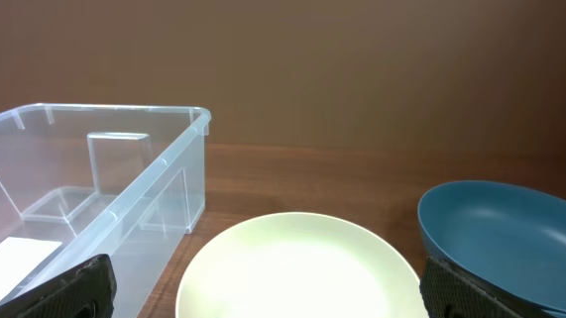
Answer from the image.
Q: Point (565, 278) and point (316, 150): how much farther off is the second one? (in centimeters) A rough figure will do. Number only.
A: 28
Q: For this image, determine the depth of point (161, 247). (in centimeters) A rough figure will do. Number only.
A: 32
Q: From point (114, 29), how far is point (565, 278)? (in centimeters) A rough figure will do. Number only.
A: 72
